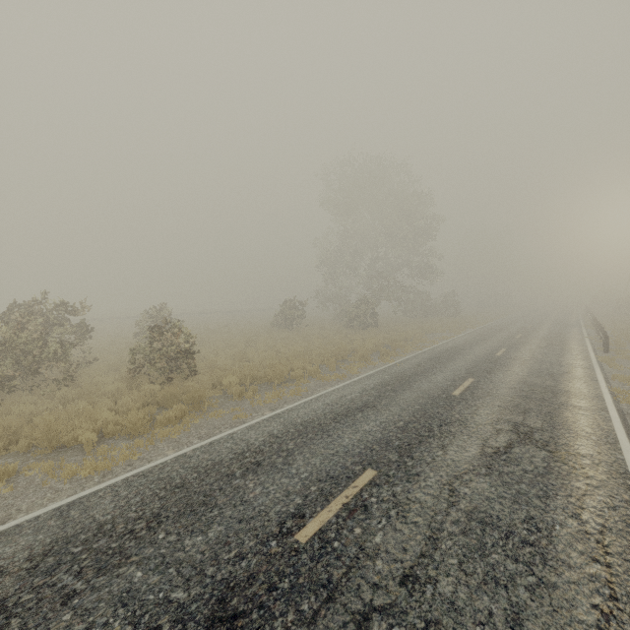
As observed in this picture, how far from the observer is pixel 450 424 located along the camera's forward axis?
7445 mm

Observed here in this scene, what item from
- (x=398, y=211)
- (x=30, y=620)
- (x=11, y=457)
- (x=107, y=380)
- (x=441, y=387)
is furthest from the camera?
(x=398, y=211)

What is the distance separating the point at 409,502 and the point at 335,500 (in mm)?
1119

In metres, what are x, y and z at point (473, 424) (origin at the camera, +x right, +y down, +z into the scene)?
(3.76, 2.59, 7.44)

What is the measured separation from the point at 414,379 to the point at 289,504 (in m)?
7.85

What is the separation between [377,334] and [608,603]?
20263mm

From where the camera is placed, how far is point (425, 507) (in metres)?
4.61

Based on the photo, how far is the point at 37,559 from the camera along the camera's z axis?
3.85 m

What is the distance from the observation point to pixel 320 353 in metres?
16.2

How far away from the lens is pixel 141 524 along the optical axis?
14.4ft

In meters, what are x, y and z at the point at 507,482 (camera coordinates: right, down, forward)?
(3.19, 2.78, 5.21)

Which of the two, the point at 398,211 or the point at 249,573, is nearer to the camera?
the point at 249,573

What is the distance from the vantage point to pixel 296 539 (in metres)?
4.02

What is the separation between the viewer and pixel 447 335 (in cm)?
2492

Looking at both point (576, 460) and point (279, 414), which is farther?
point (279, 414)

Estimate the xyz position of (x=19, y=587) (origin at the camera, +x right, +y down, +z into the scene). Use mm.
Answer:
(-3257, 2997, 3469)

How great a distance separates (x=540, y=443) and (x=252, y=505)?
19.5ft

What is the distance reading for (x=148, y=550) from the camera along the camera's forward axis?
390 centimetres

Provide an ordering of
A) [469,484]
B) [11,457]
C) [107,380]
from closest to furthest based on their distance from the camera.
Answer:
1. [469,484]
2. [11,457]
3. [107,380]

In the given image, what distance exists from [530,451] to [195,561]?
6217mm

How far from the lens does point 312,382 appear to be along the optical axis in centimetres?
1220

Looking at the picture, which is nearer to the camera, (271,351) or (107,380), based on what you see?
(107,380)
